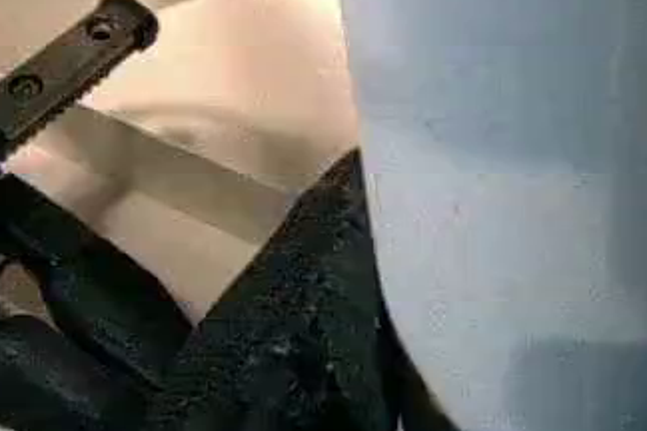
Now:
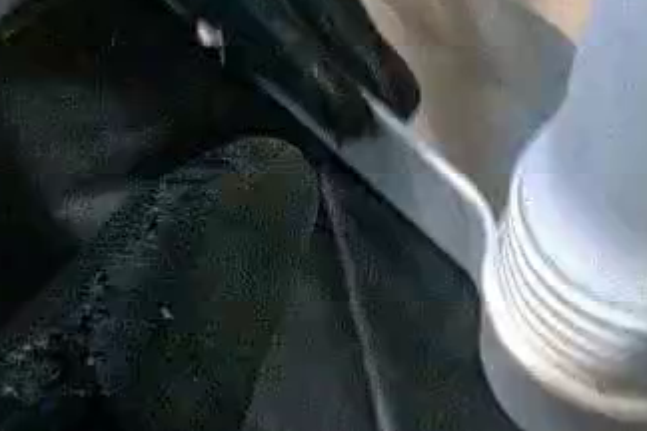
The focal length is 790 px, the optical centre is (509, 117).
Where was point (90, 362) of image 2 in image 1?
on the gripper
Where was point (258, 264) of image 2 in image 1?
on the gripper
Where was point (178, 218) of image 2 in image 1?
on the gripper
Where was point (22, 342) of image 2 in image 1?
on the gripper
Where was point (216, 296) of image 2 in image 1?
on the gripper
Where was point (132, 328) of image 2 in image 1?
on the gripper
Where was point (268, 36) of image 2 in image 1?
moved
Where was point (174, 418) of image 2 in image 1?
on the gripper
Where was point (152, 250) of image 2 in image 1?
on the gripper
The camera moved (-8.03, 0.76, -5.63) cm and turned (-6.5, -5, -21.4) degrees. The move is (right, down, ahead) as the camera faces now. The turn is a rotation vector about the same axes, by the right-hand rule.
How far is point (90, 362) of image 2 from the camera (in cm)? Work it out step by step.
Match in image 1: it moves with the camera, so can't triangulate
Depth ≈ 6.0 cm
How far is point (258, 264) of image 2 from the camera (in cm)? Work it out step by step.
Match in image 1: it moves with the camera, so can't triangulate
Depth ≈ 8.5 cm
